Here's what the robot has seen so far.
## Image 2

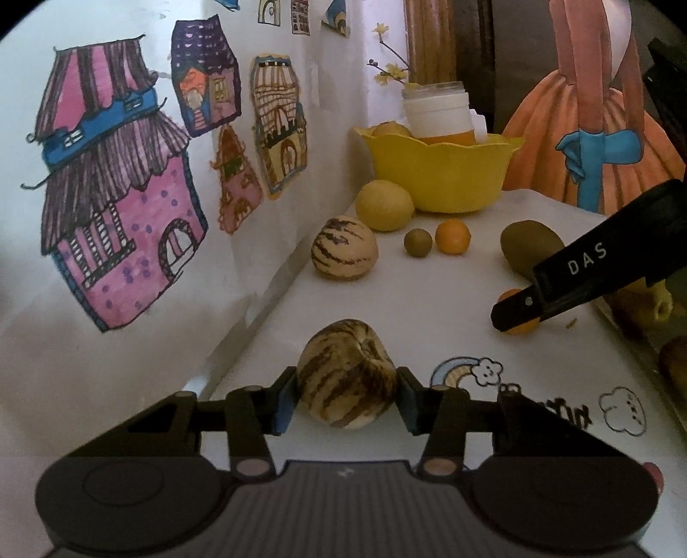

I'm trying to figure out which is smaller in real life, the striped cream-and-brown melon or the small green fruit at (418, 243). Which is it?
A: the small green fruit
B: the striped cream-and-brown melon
A
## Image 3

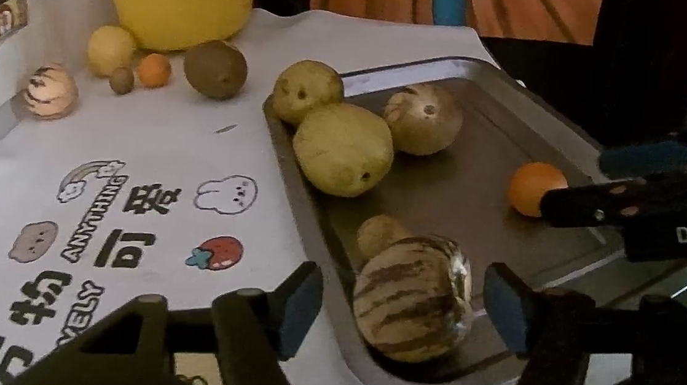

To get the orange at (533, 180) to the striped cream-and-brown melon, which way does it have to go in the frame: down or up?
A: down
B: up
A
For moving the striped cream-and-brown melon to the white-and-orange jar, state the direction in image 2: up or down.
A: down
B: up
B
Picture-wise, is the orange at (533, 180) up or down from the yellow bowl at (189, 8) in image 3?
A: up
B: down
B
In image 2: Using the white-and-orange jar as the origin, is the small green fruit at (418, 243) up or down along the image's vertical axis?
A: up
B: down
B
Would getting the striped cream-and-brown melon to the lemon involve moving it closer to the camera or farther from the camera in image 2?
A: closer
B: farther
B
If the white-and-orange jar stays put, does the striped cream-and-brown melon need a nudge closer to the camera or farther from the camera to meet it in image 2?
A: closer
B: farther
B
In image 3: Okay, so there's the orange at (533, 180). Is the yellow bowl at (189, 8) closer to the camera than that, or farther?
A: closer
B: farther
B
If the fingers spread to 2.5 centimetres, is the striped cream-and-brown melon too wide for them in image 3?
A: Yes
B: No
A
